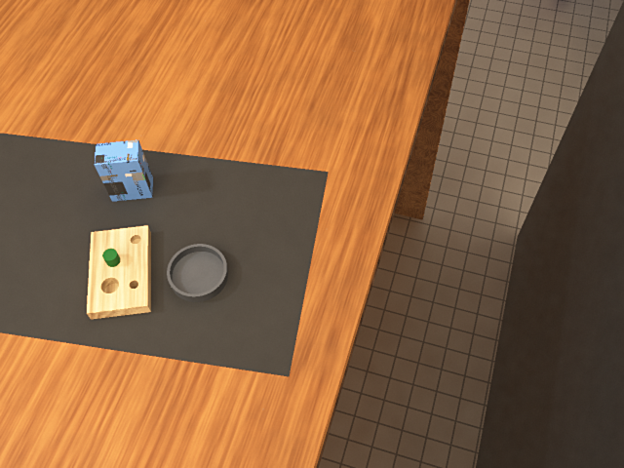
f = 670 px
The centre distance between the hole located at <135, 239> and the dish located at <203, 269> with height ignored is 7.9cm.
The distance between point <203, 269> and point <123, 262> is 8.4cm.
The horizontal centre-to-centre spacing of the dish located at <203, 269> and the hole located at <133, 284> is 6.6cm.
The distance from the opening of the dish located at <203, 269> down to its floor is 1.0cm.
